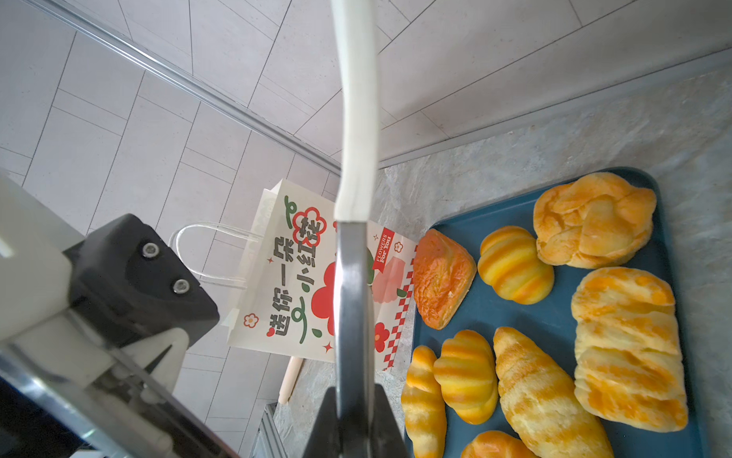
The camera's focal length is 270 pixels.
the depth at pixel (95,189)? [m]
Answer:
Approximately 0.57 m.
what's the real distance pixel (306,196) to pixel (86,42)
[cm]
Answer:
About 65 cm apart.
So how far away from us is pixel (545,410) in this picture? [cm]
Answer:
Depth: 23 cm.
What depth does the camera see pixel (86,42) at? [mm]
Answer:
It's about 560 mm away.
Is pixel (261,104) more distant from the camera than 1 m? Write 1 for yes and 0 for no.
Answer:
0
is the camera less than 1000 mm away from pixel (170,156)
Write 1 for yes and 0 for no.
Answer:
1
